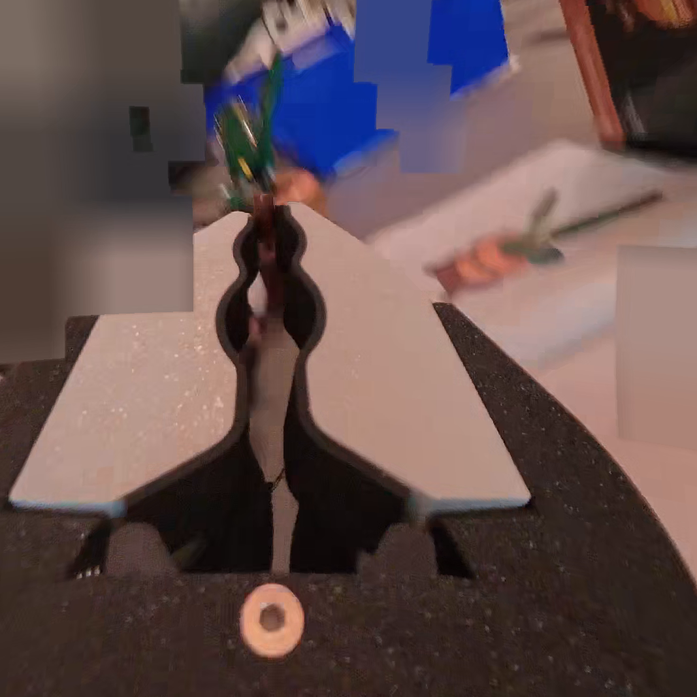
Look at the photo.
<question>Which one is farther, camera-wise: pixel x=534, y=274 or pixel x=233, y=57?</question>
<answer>pixel x=233, y=57</answer>
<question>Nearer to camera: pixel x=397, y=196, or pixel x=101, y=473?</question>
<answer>pixel x=101, y=473</answer>
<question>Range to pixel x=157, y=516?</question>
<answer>roughly 0.067 m</answer>
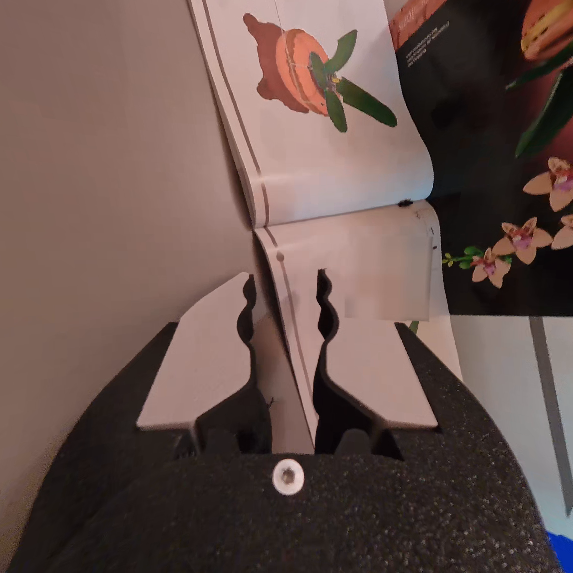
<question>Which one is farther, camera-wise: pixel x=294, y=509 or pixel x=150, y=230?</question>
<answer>pixel x=150, y=230</answer>
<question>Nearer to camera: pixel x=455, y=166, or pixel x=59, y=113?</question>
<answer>pixel x=59, y=113</answer>
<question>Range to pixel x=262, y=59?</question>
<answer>roughly 0.163 m</answer>
